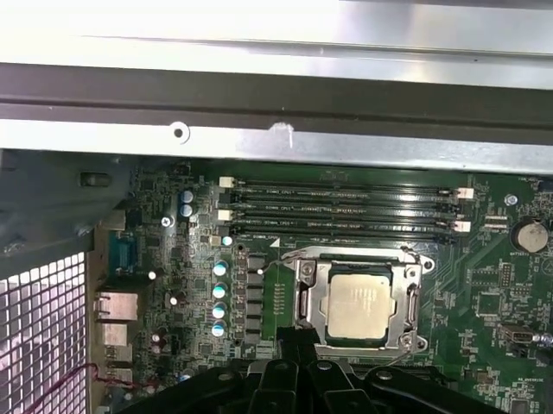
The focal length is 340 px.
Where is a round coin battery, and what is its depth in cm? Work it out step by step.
Pixel: (530, 234)
Edge pixels: (517, 223), (543, 249)
Size in the image = sqrt((543 - 517)^2 + (249 - 223)^2) = 37 px
Physical size: about 2.4 cm
Distance = focal length * physical size / size in the image = 340 * 2.4 / 37 = 22.1 cm
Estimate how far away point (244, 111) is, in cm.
7.6
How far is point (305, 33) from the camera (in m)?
0.240
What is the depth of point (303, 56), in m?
0.243
